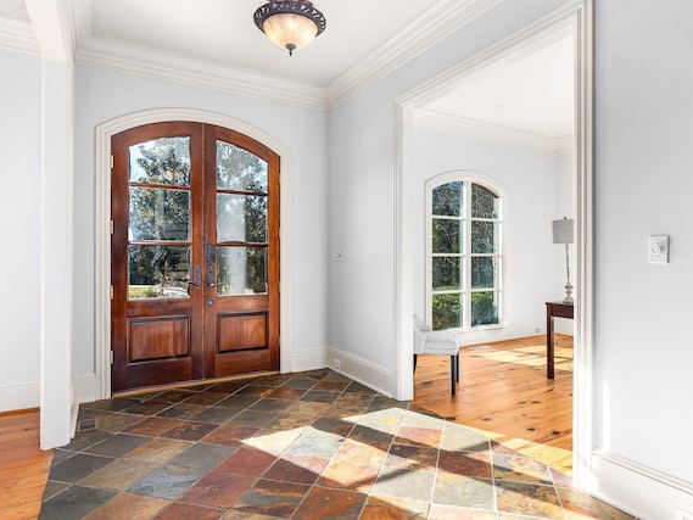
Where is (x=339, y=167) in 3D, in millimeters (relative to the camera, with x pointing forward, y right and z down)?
(4813, -78, -1027)

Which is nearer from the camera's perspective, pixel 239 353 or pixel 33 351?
pixel 33 351

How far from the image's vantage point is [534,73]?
4.28 m

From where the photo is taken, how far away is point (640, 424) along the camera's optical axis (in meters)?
2.09

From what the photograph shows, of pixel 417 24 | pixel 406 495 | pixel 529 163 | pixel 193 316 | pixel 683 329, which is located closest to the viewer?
pixel 683 329

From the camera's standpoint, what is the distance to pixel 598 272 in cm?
227

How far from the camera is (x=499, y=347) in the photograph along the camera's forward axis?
239 inches

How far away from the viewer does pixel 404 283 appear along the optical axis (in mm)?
3876

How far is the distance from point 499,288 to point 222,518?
215 inches

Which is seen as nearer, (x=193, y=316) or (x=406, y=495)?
(x=406, y=495)

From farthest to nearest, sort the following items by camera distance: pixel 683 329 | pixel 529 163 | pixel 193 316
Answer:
pixel 529 163 > pixel 193 316 > pixel 683 329

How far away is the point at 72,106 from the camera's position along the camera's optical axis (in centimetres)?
345

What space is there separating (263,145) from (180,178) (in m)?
0.94

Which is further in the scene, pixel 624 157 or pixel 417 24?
pixel 417 24

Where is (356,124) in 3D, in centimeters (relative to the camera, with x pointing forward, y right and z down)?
(451, 10, -141)

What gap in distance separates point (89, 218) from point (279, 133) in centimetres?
204

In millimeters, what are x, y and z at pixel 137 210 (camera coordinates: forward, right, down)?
(4130, -1967, -469)

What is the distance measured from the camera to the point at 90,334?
390cm

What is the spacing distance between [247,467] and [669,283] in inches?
98.1

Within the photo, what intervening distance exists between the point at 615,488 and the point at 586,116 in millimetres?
1951

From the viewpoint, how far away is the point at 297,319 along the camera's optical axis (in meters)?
4.85

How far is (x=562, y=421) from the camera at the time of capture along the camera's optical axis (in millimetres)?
3353

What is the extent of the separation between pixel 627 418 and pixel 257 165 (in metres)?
3.91
